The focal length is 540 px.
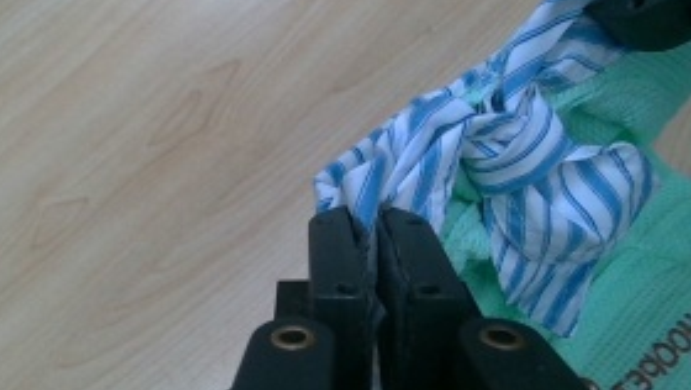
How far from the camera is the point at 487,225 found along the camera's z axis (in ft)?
0.409

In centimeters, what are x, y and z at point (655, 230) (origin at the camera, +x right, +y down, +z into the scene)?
(12.1, 1.4, 21.8)

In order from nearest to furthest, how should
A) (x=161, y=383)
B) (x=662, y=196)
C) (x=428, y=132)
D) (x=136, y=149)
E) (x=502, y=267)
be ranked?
(x=428, y=132) < (x=502, y=267) < (x=161, y=383) < (x=662, y=196) < (x=136, y=149)

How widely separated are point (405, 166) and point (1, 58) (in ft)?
0.872

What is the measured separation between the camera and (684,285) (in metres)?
0.212

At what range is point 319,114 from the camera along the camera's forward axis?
0.253 metres

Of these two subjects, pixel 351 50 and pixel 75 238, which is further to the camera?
pixel 351 50

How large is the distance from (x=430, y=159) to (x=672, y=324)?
164 mm

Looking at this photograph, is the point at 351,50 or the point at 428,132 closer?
the point at 428,132

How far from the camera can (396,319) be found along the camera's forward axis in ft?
0.256

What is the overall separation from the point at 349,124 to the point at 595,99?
0.433 ft

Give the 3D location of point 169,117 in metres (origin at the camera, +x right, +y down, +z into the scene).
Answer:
(-0.085, -0.037, 0.254)

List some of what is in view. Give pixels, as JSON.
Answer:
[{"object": "striped tie", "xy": [529, 181]}]

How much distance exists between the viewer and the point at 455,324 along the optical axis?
0.073 m

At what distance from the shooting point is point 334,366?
0.213 ft

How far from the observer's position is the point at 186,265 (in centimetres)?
22.3

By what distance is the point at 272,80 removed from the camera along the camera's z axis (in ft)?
0.858

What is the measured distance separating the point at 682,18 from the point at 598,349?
0.135 meters
